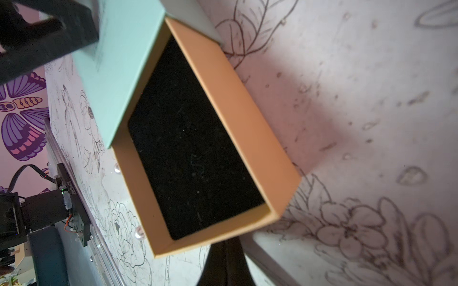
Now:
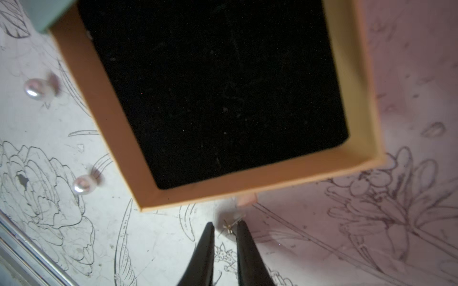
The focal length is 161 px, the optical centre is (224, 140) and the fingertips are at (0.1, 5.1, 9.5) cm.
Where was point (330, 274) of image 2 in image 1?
out of view
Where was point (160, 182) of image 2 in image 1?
[172, 234]
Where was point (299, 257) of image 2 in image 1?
out of view
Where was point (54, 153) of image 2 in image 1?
[130, 207]
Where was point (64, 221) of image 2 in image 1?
[136, 261]
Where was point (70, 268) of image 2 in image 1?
out of view
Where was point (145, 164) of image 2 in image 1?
[162, 219]
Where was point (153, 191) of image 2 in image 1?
[167, 241]
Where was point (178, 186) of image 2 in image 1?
[181, 237]
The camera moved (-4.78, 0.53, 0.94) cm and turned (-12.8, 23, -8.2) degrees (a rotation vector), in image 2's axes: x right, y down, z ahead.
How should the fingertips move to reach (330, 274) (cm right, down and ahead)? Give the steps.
Same point in image 1: out of view, so can't triangulate
Depth ≈ 8.9 cm
Right of the camera ≈ 5.8 cm
Down from the camera ≈ 7.0 cm
Offset = (right, down, depth) - fingertips = (5.8, 7.0, 8.9) - (0.1, 5.1, 9.5) = (5.7, 1.9, -0.6) cm
Would closing now pinch that exact spot? no
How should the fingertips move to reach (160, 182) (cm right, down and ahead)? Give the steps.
Same point in image 1: (172, 234)
Lens distortion: small
Without the rotation = (172, 234) rotated by (12.8, -23, 8.2) degrees = (82, 193)
Disparity in x = 82 - 160 = -78 px
Pixels from centre = 82 - 224 = -142 px
Depth = (focal length × move right - pixels from centre × move ahead) / disparity = (161 × (-4.78) - (-142) × 0.94) / (-78) = (-769.58 - (-133.48)) / (-78) = -636.1 / (-78) = 8.2 cm
Right of the camera = (x - centre x) × depth / focal length = (160 - 224) × 8.2 / 161 = -3.3 cm
Down from the camera = (y - centre y) × depth / focal length = (182 - 140) × 8.2 / 161 = 2.1 cm
Offset = (right, down, depth) - fingertips = (-3.3, 2.1, 8.2) - (0.1, 5.1, 9.5) = (-3.4, -3.0, -1.3) cm
Would closing now pinch that exact spot? no
